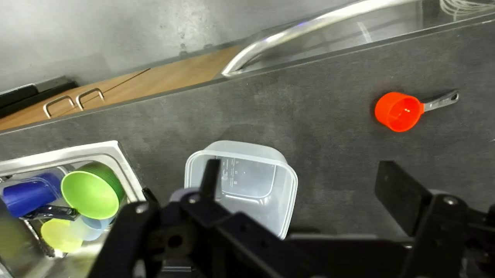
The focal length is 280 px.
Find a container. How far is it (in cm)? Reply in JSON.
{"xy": [256, 190], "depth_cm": 53.9}
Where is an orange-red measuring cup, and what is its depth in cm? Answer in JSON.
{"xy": [399, 109], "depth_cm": 40.6}
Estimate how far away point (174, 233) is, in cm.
11.0
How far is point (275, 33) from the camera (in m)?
0.494
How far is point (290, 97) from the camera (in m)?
0.453
